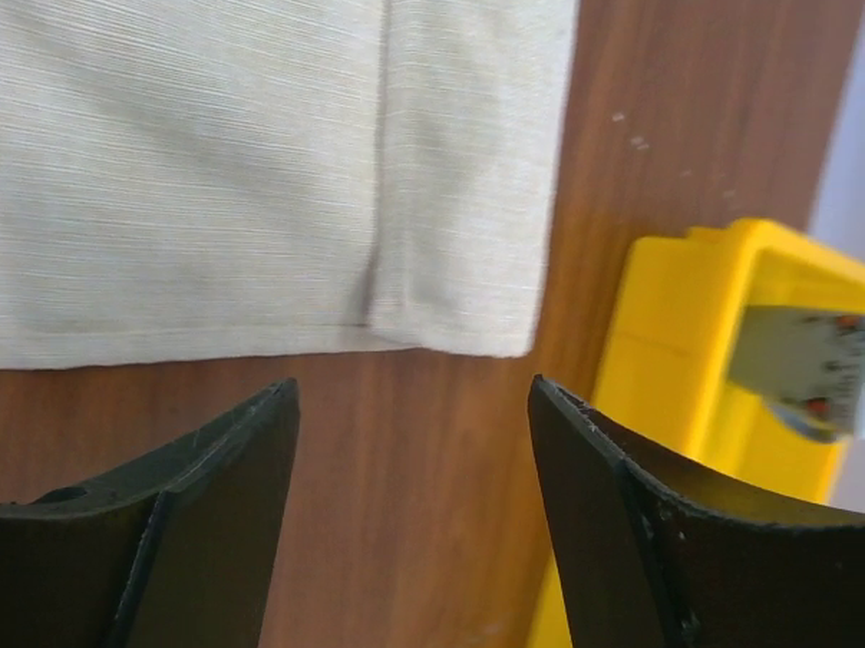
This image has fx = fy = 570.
To line up with the cloth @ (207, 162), the gripper must shift left.
The forward distance from the fingertips along the approach axis to the yellow tray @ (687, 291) is 9.0 cm.
Along the gripper's pointing direction, the cloth lies ahead of the fingertips by 5.1 cm.
With the gripper as reference, the yellow tray sits to the right.
